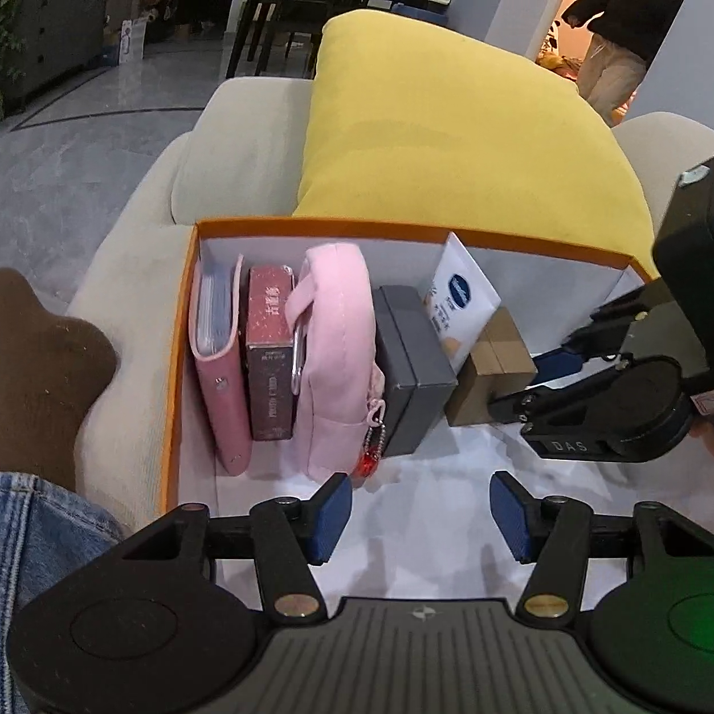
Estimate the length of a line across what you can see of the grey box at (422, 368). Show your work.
Physical size ≈ 3.4 cm
Endpoints: (383, 371), (450, 367)
Apparent size = √((450 - 383)² + (371 - 367)²) = 67 px
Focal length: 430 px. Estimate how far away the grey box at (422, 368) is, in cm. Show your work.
Depth = focal length · physical size / apparent size = 430 · 3.4 / 67 = 21.8 cm
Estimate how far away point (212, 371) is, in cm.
17.0
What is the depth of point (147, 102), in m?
1.481
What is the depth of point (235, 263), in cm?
21.0
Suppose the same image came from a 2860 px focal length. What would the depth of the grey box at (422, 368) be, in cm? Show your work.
Depth = focal length · physical size / apparent size = 2860 · 3.4 / 67 = 145.1 cm
